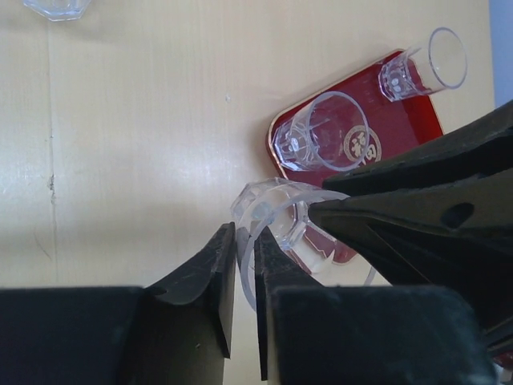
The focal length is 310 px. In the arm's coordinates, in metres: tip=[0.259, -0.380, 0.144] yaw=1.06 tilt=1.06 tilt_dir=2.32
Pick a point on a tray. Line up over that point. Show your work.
Tray: pixel (405, 128)
Where the gripper would land: (246, 231)
Offset right in the picture ~ 0.279 m
Offset up in the picture ~ 0.121 m
Picture right, in the arm's axes = (cos(yaw), sin(yaw)) = (cos(1.06), sin(1.06)) = (0.489, 0.872)
Picture up, in the arm's axes = (-sin(yaw), cos(yaw)) = (-0.872, 0.489)
Move = offset right * picture right + offset up * picture up = 0.279 * (0.489, 0.872) + 0.121 * (-0.872, 0.489) = (0.031, 0.302) m
New position = tip + move = (0.259, -0.380) + (0.031, 0.302) = (0.290, -0.078) m
Distance to move = sqrt(0.031**2 + 0.302**2) = 0.304 m
Lined up before the move (within 0.02 m)? 0.304 >= 0.02, so no
